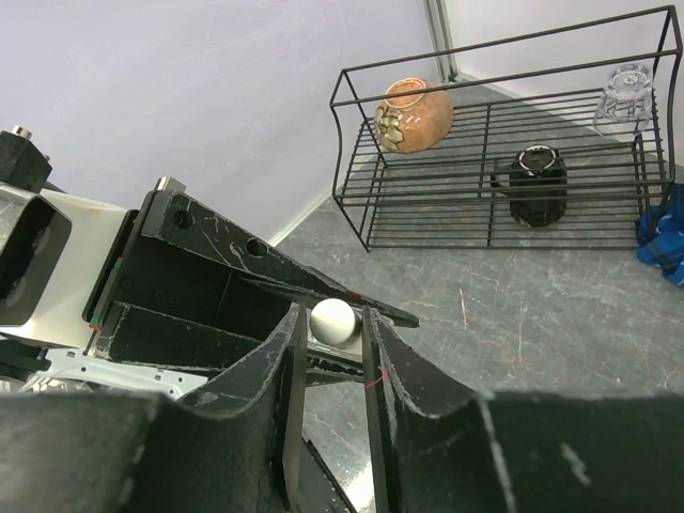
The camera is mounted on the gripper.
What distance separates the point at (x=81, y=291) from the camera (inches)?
6.4
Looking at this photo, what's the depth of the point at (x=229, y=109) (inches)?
28.7
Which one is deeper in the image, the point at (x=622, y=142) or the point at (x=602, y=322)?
point at (x=622, y=142)
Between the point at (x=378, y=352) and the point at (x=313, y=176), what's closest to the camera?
point at (x=378, y=352)
